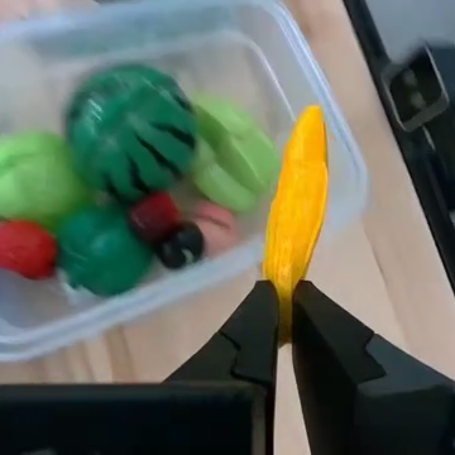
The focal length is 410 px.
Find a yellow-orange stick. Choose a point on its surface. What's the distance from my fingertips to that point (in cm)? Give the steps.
Where the fingertips would meet: at (291, 302), depth ≈ 11.0 cm
Yellow-orange stick: at (298, 201), depth ≈ 11.3 cm
Forward = object depth − fingertip depth = 11.3 − 11.0 = 0.3 cm
Right of the fingertips ≈ 0.2 cm
Down from the fingertips ≈ -2.7 cm
Distance = √(forward² + right² + down²) = √(0.3² + 0.2² + (-2.7)²) = 2.7 cm
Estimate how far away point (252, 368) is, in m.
0.06
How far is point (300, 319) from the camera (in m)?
0.09
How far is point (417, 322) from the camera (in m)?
0.28
